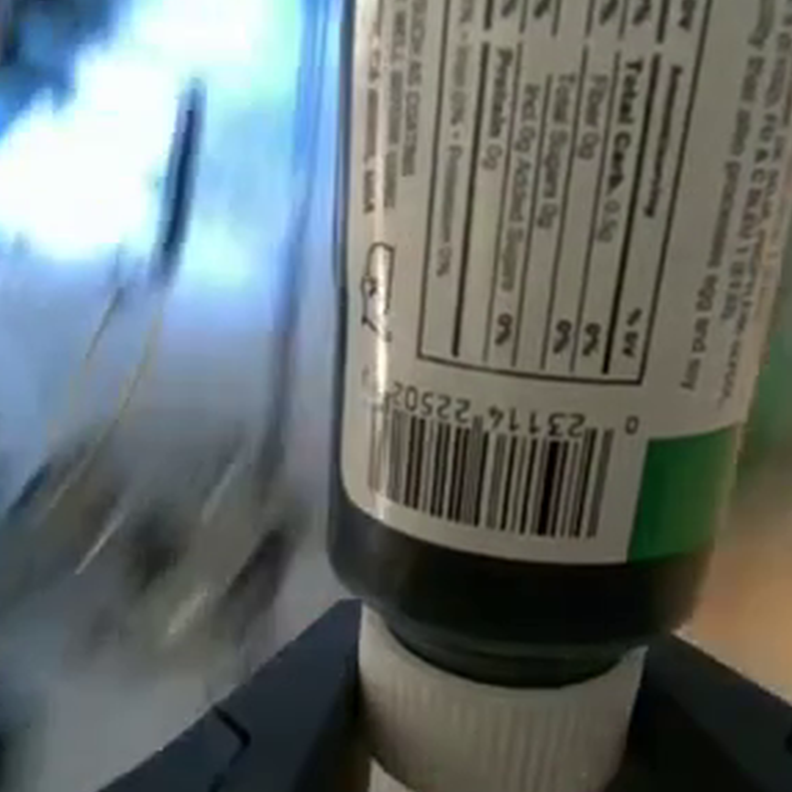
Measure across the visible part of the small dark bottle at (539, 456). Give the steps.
True span ~ 3.3 cm
Edge pixels: (336, 452), (736, 461)
Apparent span = sqrt((736 - 336)**2 + (461 - 452)**2) = 400 px
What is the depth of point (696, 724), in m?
0.07
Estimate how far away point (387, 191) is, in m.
0.07
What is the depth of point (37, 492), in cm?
184.0
